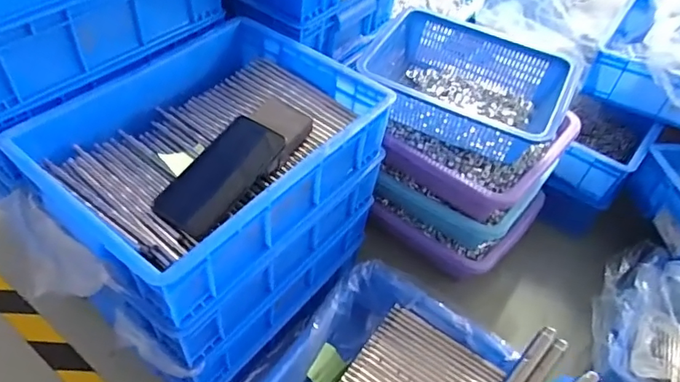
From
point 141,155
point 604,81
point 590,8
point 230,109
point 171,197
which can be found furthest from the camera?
point 590,8

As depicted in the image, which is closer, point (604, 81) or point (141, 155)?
point (141, 155)

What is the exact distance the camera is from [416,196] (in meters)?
0.92

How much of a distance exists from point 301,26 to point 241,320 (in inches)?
18.16

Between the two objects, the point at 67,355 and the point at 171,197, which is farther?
the point at 67,355

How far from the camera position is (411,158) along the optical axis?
0.83m

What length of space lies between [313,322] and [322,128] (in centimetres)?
30.4

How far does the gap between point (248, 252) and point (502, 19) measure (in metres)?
0.87

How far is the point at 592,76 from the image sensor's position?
3.452ft

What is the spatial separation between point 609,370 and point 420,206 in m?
0.40

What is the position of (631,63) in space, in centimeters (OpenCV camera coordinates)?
(56.2, -24.6, 99.5)

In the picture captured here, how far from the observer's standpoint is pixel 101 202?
0.54m

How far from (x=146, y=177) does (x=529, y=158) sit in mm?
595

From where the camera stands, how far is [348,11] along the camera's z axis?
857 mm

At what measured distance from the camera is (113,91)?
655 mm

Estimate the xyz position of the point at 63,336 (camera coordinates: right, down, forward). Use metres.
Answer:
(-0.479, 0.251, 0.801)

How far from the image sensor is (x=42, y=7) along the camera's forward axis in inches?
21.60

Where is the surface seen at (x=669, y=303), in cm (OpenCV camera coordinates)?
(49.8, 17.2, 77.2)

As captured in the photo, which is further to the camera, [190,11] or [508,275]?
[508,275]

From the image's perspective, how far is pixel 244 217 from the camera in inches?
19.77

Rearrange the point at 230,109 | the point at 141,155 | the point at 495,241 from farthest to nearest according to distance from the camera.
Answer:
the point at 495,241 → the point at 230,109 → the point at 141,155

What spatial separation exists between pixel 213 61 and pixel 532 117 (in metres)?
0.53

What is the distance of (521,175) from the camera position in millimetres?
798
